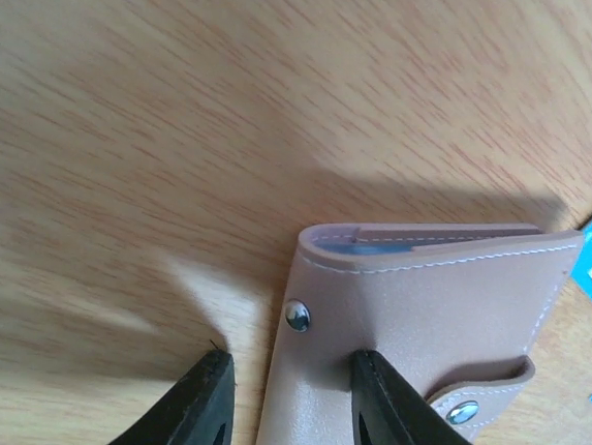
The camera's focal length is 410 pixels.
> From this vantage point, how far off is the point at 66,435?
Maybe 9.0 cm.
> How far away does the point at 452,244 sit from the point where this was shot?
The camera is 9.0 cm from the point at 452,244.
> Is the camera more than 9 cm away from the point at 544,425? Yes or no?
yes
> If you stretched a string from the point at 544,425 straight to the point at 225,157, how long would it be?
Roughly 21.5 cm in a straight line.
